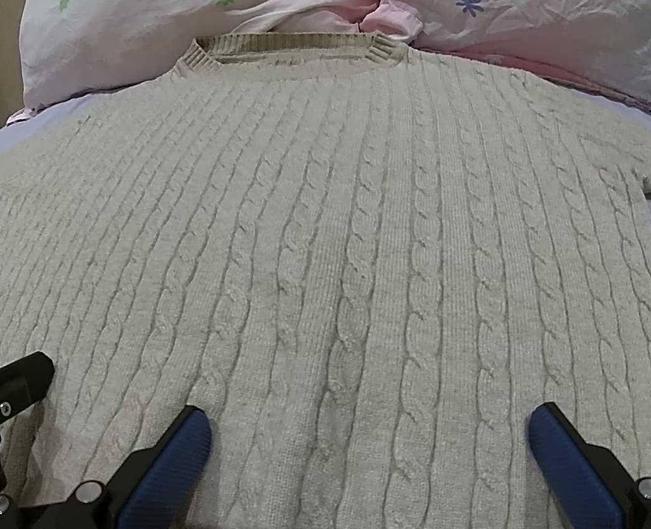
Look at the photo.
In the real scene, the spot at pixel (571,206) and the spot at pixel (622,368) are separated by 4.5 in, point to point.
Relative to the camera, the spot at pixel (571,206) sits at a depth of 8.0 in.
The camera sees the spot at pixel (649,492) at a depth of 2.0 in.
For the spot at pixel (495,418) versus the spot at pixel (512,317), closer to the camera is the spot at pixel (495,418).
